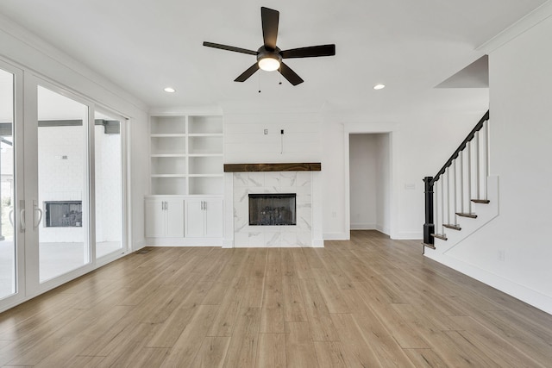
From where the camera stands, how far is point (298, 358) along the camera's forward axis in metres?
1.58

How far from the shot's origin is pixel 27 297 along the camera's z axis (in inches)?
95.8

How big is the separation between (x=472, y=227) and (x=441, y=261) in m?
0.82

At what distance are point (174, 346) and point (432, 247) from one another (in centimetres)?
382

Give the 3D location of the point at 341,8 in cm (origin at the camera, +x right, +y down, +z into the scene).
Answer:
(59, -158, 211)

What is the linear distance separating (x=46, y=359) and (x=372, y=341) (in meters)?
2.29

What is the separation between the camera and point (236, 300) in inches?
95.4

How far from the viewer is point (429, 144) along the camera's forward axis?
522 cm

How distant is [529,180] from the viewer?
2.33 metres

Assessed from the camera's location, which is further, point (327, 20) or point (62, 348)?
point (327, 20)

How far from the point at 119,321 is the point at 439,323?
9.01ft

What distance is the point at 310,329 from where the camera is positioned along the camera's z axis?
1.91 meters

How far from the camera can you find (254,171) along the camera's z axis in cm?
461

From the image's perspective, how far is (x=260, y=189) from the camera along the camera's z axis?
4652 millimetres

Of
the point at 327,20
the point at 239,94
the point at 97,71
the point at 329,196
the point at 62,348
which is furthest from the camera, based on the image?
the point at 329,196

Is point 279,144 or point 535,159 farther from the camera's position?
point 279,144

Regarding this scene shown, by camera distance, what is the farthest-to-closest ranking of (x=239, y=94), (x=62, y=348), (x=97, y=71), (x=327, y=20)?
(x=239, y=94) → (x=97, y=71) → (x=327, y=20) → (x=62, y=348)

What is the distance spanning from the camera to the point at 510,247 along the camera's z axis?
2.50 metres

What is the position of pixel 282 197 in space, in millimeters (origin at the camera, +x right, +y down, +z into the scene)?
(130, 276, 4707)

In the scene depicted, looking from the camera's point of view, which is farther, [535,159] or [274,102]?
[274,102]

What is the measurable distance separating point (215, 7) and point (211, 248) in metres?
3.78

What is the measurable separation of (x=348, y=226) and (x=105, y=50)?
16.4ft

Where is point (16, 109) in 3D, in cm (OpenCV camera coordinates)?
(-263, -76, 238)
